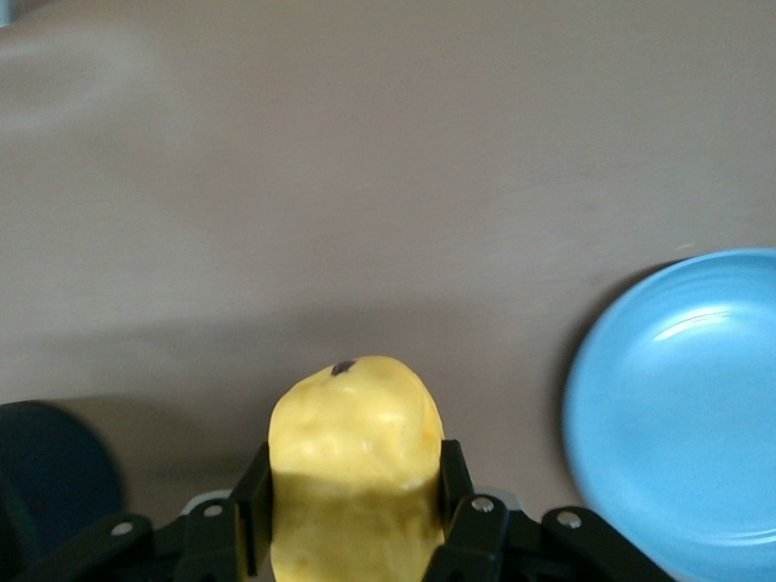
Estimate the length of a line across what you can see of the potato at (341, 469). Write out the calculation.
Actual span: about 4.8 cm
Edges: (271, 470), (439, 468)
Span in the image = sqrt((439 - 271)^2 + (470 - 468)^2) = 168 px
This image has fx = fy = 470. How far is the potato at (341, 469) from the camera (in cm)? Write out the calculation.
Distance from the camera = focal length * actual span / span in the image = 470 * 4.8 / 168 = 13.4 cm
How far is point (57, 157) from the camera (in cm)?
35.1
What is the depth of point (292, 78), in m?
0.325
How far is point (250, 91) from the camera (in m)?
0.330
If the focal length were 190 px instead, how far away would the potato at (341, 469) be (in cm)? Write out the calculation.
Distance from the camera = focal length * actual span / span in the image = 190 * 4.8 / 168 = 5.4 cm
